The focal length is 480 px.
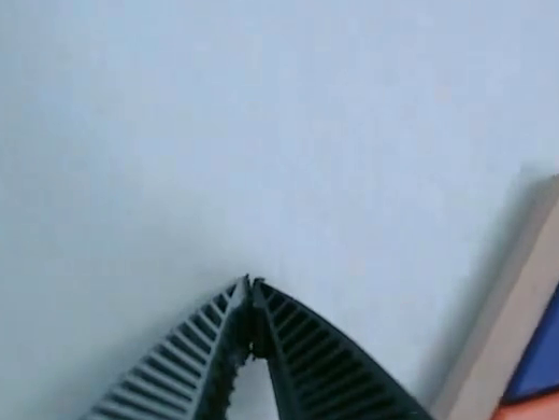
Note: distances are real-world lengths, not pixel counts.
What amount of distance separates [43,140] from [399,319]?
4.02 inches

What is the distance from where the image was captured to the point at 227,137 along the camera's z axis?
0.419 feet

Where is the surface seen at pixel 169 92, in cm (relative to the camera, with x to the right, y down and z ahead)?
(-2.9, -3.1, 12.9)

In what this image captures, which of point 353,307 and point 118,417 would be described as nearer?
point 118,417

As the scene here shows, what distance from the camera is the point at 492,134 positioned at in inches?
5.10

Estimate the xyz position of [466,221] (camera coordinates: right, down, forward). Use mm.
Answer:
(48, 3, 126)

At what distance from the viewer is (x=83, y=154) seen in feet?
0.414

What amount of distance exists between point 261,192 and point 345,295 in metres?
0.034

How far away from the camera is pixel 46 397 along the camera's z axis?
0.119 metres

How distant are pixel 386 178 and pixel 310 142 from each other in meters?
0.022

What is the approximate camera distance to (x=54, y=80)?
0.422 feet

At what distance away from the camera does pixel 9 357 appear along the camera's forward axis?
0.392 ft

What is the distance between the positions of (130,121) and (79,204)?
2.5 cm

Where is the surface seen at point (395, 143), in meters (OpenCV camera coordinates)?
(0.031, -0.018, 0.129)

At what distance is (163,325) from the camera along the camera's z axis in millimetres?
121

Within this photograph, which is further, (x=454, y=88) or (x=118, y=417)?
(x=454, y=88)

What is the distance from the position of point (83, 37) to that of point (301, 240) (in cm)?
8.0

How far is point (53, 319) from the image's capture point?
0.121 metres

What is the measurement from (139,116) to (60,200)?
2.9cm

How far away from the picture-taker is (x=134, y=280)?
0.122 m
